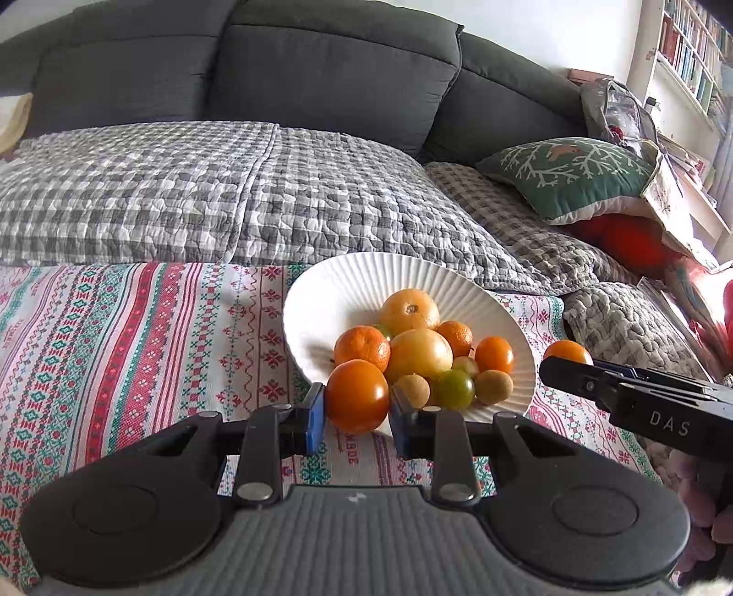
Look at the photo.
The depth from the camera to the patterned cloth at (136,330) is 0.240 meters.
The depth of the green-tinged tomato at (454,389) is 0.220 meters.
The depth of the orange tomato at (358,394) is 0.139 meters.
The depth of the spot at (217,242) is 0.314 meters.
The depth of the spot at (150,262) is 0.297 meters.
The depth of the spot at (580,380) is 0.153 meters.
